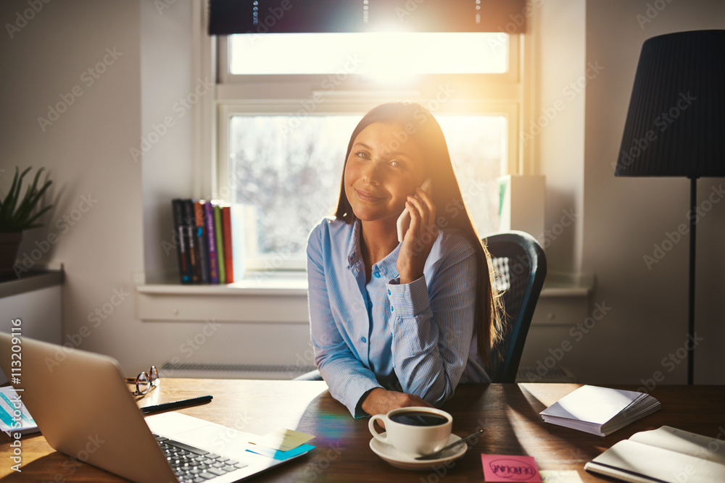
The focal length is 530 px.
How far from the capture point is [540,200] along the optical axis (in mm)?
2131

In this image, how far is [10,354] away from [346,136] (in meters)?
1.95

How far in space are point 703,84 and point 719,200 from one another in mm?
712

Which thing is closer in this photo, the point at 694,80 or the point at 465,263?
the point at 465,263

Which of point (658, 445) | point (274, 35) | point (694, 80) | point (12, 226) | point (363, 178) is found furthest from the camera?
point (274, 35)

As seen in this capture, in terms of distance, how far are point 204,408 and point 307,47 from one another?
1.92m

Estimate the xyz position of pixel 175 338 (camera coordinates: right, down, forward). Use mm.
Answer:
(-802, 417, 2270)

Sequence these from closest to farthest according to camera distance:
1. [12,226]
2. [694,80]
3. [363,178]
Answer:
1. [363,178]
2. [694,80]
3. [12,226]

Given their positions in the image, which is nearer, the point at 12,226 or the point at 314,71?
the point at 12,226

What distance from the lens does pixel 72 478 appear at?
73cm

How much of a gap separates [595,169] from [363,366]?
1.40 m

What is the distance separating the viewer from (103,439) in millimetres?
706

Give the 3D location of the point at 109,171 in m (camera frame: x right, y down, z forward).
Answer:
(-1.07, -0.29, 2.22)

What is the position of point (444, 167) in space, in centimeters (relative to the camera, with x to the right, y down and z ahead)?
(20, -18, 132)

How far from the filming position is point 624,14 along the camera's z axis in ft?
6.86

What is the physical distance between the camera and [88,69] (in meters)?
2.23

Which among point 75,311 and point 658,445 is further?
point 75,311

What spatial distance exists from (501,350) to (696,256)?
1.17m

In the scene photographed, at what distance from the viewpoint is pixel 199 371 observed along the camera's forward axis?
84.8 inches

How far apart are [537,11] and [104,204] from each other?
81.6 inches

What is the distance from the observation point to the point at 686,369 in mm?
2143

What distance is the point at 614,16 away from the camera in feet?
6.87

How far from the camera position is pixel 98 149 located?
2225 mm
